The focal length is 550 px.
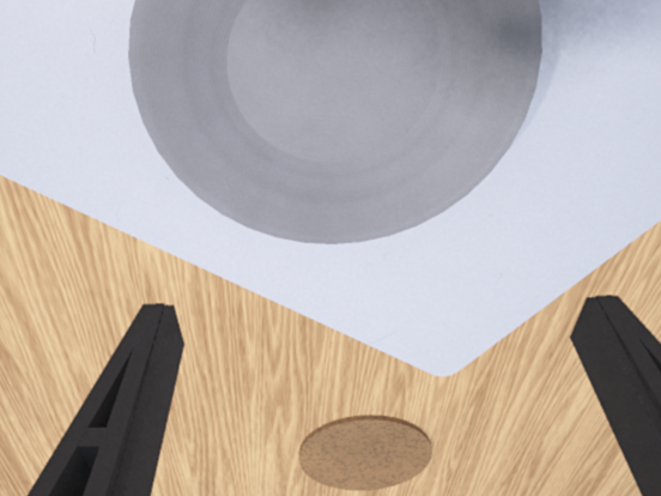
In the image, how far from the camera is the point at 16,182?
0.850 feet

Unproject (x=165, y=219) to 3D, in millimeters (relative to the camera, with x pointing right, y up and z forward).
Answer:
(-83, 14, 276)

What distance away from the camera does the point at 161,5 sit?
0.192 metres

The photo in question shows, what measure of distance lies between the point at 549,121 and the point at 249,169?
13.6cm

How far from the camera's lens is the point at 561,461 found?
442 millimetres

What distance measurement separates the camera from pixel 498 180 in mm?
268

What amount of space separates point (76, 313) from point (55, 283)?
24 mm

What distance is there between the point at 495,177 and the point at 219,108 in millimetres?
133

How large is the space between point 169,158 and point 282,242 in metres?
0.080

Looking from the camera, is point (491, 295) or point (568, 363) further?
point (568, 363)

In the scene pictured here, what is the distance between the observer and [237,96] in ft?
0.756

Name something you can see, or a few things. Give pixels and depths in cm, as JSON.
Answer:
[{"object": "plate", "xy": [334, 78], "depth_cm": 22.7}, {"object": "coaster", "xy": [365, 452], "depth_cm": 41.6}]

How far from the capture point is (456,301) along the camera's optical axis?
1.052ft

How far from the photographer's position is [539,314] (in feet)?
1.086

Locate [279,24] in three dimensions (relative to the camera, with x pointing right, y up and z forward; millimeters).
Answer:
(-20, 87, 212)

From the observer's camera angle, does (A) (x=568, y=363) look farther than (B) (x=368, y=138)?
Yes

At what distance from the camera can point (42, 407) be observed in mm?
375
